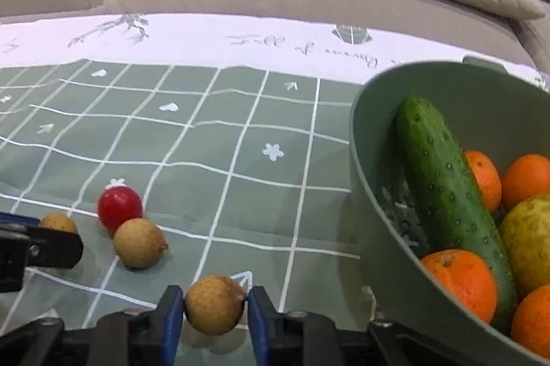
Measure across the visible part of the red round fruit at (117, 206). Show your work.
Real span ≈ 2.5 cm
Endpoints: (98, 216), (138, 196)
Apparent span = √((138 − 98)² + (216 − 196)²) = 45 px
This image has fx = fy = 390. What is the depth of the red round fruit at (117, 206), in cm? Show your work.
Distance = focal length × real span ÷ apparent span = 390 × 2.5 ÷ 45 = 21.7 cm
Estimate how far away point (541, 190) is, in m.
0.17
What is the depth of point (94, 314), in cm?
19.2
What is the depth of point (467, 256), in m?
0.13
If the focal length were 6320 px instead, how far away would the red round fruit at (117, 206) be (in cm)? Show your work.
Distance = focal length × real span ÷ apparent span = 6320 × 2.5 ÷ 45 = 351.1 cm
